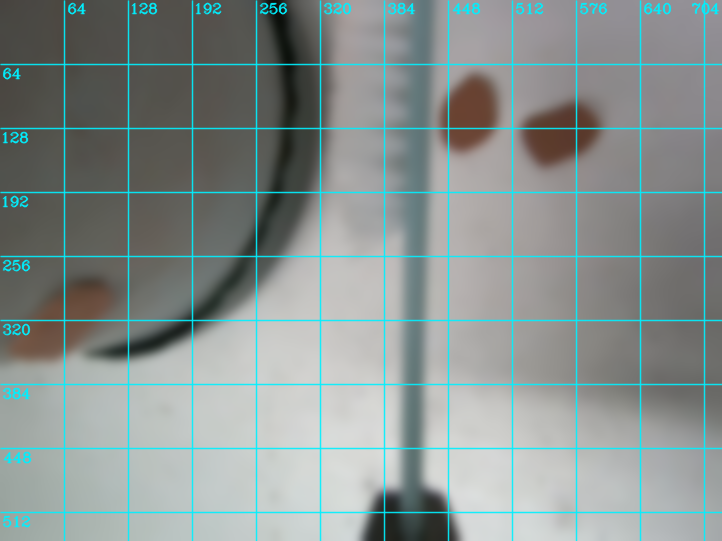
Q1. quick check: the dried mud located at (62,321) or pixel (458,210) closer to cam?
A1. The dried mud located at (62,321).

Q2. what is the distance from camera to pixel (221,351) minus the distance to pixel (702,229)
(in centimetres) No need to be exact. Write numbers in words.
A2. Eight centimetres.

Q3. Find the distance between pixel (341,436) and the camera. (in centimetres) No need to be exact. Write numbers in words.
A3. Twenty-one centimetres.

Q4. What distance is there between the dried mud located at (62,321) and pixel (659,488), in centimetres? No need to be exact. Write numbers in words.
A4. Twenty centimetres.

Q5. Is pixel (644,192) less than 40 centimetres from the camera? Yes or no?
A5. Yes.

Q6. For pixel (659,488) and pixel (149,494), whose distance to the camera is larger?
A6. Pixel (149,494).

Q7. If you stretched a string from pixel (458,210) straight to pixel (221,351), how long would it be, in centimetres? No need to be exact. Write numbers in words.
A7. Fourteen centimetres.

